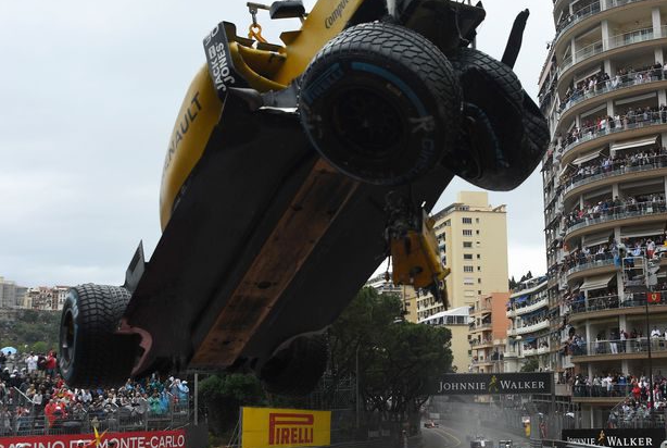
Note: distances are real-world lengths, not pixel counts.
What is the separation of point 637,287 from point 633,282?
1.34 meters

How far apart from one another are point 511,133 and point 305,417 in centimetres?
3898

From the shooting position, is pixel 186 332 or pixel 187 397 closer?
pixel 186 332

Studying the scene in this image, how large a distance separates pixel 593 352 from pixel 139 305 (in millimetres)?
48916

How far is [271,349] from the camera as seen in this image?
26.5 ft

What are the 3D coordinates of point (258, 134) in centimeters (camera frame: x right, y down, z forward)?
(-53, -63, 586)

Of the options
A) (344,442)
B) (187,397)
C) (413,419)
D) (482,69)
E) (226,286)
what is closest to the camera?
(482,69)

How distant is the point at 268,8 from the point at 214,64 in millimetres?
1009

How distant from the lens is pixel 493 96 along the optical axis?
550 cm

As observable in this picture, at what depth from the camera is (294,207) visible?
6.38 metres

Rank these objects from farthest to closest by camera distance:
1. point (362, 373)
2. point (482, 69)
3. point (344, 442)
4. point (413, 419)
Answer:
point (413, 419) > point (362, 373) > point (344, 442) > point (482, 69)

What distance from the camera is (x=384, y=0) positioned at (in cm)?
524

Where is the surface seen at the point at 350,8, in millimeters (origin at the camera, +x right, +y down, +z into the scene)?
(110, -1407, 5364)

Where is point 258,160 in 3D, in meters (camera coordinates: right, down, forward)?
(-0.55, -0.47, 6.11)

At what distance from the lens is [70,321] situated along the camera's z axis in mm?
8459

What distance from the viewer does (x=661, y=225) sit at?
1966 inches

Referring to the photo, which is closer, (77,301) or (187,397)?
(77,301)

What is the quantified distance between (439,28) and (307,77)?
1.05 metres

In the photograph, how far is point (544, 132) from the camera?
5.74 metres

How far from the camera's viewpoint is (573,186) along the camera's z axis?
54966mm

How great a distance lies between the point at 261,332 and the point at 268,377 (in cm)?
134

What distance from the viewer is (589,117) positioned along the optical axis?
5588cm

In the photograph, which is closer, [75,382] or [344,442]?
[75,382]
